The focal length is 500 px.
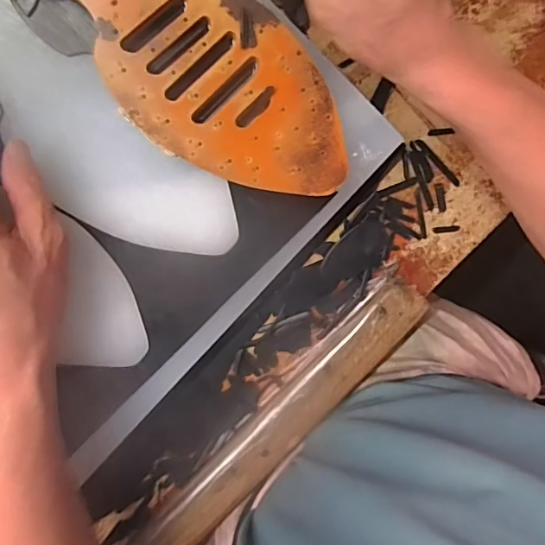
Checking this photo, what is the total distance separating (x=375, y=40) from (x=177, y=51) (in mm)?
115

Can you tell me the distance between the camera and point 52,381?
0.970 ft

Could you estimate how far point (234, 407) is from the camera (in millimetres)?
402

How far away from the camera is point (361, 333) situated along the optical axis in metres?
0.376

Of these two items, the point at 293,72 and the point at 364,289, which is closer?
the point at 293,72

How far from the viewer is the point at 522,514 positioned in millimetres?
221

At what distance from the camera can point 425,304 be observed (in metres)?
0.383

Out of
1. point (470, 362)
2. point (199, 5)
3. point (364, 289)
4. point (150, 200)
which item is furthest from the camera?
point (470, 362)

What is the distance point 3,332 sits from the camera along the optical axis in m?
0.270

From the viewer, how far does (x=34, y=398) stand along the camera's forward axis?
28.2 centimetres

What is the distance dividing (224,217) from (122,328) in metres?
0.100

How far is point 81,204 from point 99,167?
27mm

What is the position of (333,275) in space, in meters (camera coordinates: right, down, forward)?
(0.045, 0.001, 0.380)

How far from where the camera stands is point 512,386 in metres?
0.452

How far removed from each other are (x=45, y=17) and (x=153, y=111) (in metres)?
0.095

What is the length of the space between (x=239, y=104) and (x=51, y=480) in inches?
9.61

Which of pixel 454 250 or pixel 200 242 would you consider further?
pixel 454 250

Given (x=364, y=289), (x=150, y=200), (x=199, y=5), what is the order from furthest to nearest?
(x=364, y=289)
(x=150, y=200)
(x=199, y=5)

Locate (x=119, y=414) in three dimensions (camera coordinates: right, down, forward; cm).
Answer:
(-10.5, 9.5, 35.0)

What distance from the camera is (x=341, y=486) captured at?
0.996ft

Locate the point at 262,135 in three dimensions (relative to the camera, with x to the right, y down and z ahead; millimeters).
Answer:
(-6, -85, 300)

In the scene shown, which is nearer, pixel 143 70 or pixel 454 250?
pixel 143 70

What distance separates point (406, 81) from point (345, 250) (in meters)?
0.136
